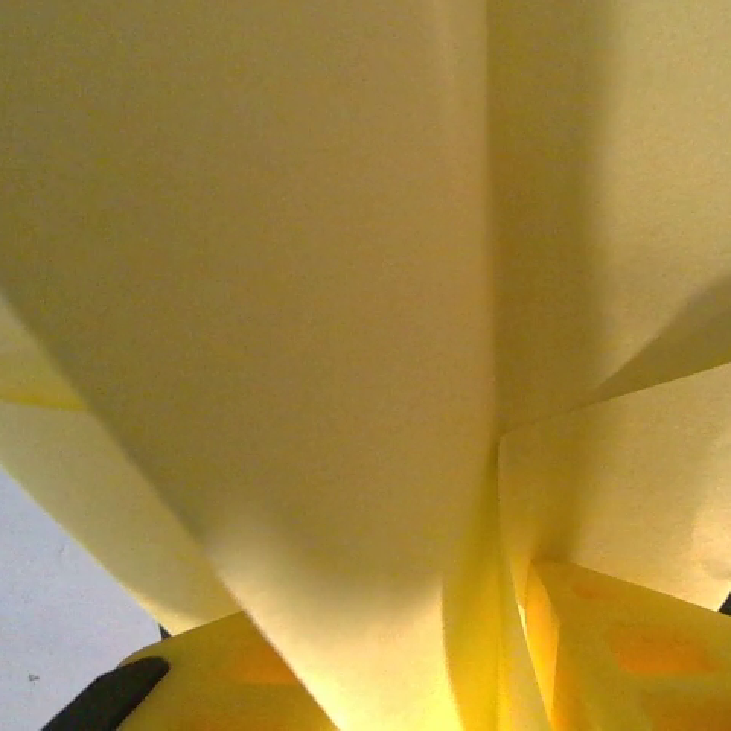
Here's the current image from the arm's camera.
<question>Up-down offset from the TCP line to the paper seen at (672, 341), per the wrist camera? (Unit: mm)</question>
<answer>up 42 millimetres</answer>
<question>Is the tool tip left of the paper seen at (672, 341)?</question>
<answer>yes</answer>
<question>From where this photo was taken, how far away is the paper seen at (672, 341)? (Unit: mm)</question>
<answer>76 millimetres</answer>
